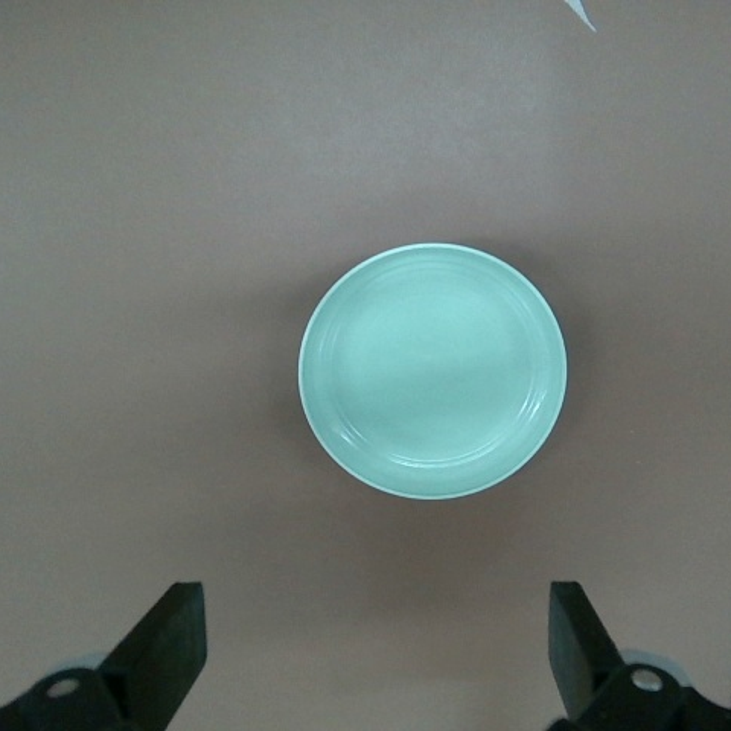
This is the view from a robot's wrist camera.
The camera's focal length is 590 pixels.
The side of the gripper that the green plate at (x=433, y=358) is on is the right.
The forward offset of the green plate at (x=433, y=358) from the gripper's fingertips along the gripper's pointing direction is 29.3 centimeters.
